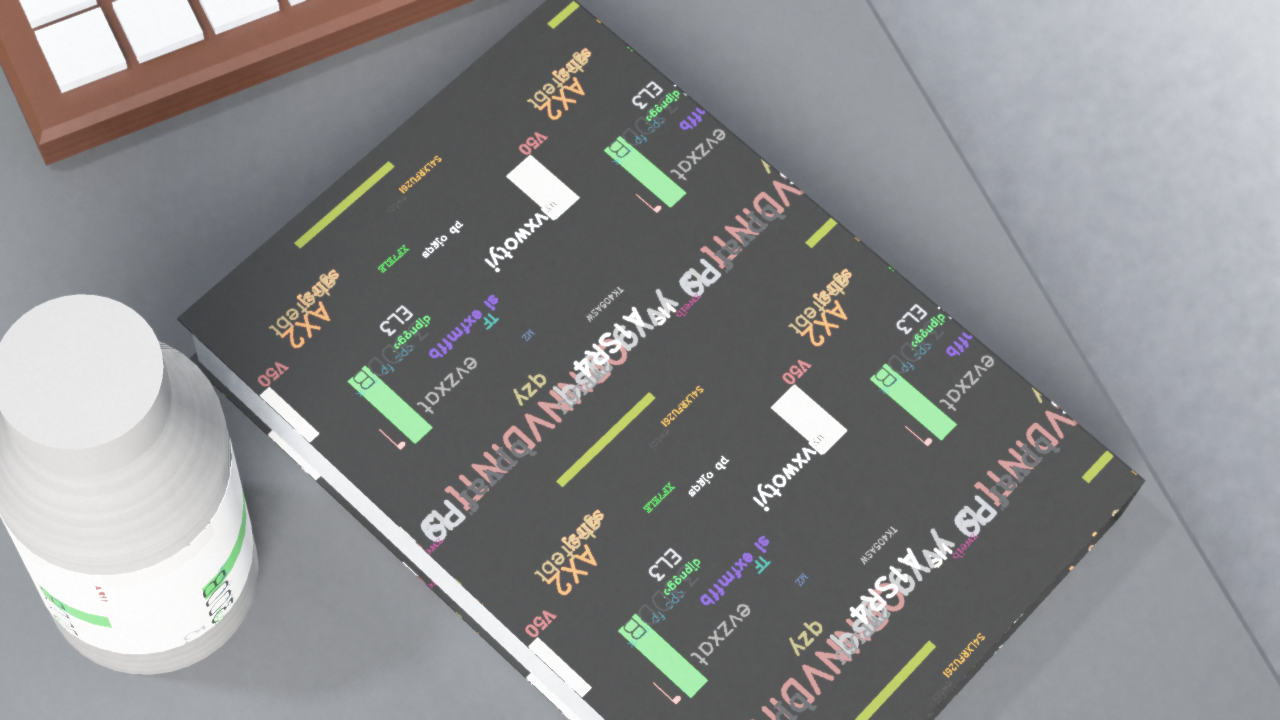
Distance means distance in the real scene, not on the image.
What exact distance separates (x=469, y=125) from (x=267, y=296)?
62mm

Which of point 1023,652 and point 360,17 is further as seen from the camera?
point 360,17

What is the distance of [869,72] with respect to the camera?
1.954ft

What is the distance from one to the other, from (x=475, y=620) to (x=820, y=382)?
9.1cm

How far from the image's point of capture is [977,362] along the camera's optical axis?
540 mm

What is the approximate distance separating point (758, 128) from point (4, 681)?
0.216 meters

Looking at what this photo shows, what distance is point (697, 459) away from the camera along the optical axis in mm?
526

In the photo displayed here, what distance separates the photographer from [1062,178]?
3.761 feet

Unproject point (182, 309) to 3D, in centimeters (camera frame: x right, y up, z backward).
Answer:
(-10.4, 1.2, -55.9)

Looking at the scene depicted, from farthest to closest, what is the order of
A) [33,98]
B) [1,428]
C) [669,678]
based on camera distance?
[33,98] > [669,678] > [1,428]

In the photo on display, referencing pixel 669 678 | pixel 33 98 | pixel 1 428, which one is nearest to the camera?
pixel 1 428

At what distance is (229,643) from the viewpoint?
0.527 metres

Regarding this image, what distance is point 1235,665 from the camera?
0.539 metres

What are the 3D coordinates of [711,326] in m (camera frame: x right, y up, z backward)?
(0.016, 0.007, -0.540)

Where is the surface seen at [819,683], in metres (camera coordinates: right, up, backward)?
(0.037, -0.067, -0.508)

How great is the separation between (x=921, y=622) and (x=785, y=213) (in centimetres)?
9.9

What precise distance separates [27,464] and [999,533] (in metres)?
0.205

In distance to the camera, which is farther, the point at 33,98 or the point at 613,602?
the point at 33,98

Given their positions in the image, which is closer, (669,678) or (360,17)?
(669,678)

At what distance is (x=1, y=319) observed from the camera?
1.821 ft

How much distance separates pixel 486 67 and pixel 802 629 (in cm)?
15.0

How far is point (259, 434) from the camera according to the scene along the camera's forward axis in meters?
0.548

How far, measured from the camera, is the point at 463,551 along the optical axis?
0.515 m
